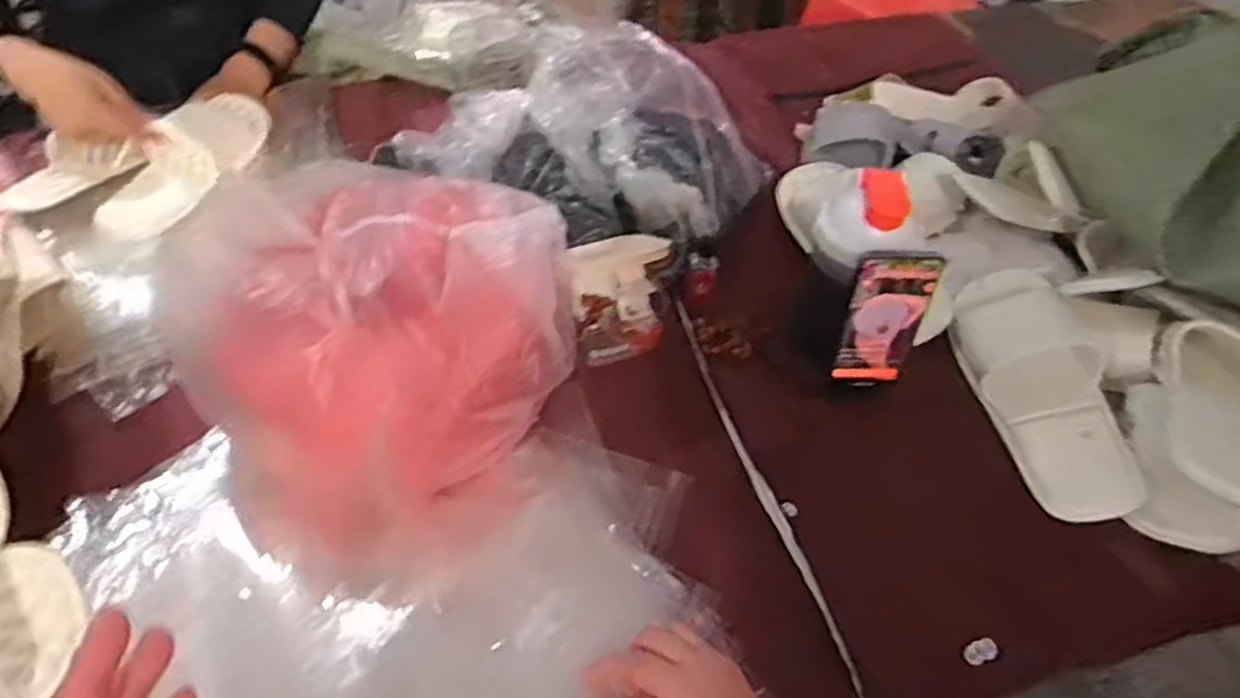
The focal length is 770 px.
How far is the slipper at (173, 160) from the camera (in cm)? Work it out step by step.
Edge pixels: (98, 230), (258, 100)
Real size parallel to the image plane ≈ 23.3 cm
Apparent size = √((258 - 98)² + (230 - 100)²) = 206 px
Distance from the camera = focal length · real size / apparent size = 770 · 23.3 / 206 = 87.1 cm
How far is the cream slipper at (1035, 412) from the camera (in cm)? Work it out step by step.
Edge pixels: (983, 276), (1118, 517)
Real size parallel to the image plane ≈ 26.1 cm
Apparent size = √((1118 - 983)² + (517 - 276)²) = 276 px
Distance from the camera = focal length · real size / apparent size = 770 · 26.1 / 276 = 72.8 cm
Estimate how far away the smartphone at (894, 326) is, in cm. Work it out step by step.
Edge pixels: (904, 251), (870, 384)
Real size parallel to the image plane ≈ 12.5 cm
Apparent size = √((904 - 870)² + (384 - 251)²) = 137 px
Distance from the camera = focal length · real size / apparent size = 770 · 12.5 / 137 = 70.3 cm
